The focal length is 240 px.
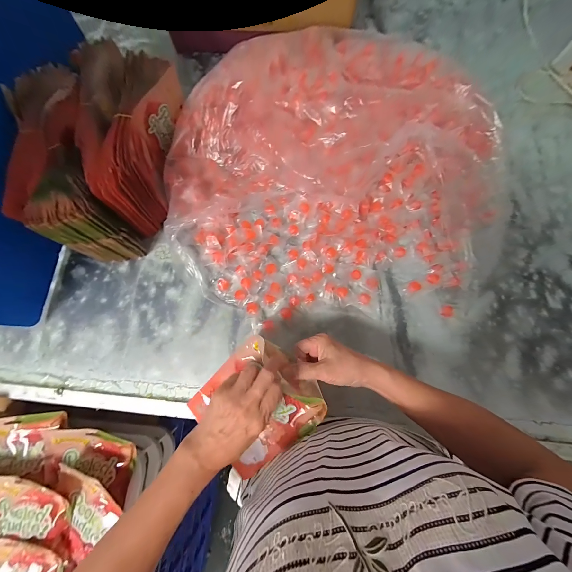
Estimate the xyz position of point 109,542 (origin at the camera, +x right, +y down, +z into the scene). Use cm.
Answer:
(-16.6, 24.2, 22.6)

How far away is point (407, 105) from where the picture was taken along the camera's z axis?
1.546 ft

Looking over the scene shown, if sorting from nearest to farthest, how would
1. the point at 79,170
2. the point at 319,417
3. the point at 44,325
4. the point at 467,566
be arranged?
the point at 467,566 < the point at 319,417 < the point at 79,170 < the point at 44,325

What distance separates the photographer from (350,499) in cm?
21.4

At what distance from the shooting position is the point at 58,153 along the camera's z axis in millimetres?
366

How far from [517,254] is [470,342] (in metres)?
0.212

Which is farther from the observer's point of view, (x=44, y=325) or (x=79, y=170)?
(x=44, y=325)

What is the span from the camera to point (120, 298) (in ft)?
1.547

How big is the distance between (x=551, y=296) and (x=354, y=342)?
38.5 cm

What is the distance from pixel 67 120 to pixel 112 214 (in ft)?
0.553

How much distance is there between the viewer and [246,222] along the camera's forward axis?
0.492 metres

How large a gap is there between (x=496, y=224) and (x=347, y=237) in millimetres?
279

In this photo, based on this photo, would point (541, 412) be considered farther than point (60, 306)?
No

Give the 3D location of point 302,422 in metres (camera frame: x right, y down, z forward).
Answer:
(0.023, 0.189, 0.333)

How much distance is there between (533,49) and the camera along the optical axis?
0.580 metres

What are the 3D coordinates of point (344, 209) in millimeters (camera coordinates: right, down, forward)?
(113, -148, 465)

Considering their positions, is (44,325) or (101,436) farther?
(44,325)

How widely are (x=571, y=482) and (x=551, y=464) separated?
16mm

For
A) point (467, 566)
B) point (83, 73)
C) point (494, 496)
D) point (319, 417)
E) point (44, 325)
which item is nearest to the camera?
point (467, 566)

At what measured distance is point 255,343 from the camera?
0.349 metres

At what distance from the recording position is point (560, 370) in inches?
16.72

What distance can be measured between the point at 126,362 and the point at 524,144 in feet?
3.132

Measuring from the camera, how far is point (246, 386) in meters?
0.282
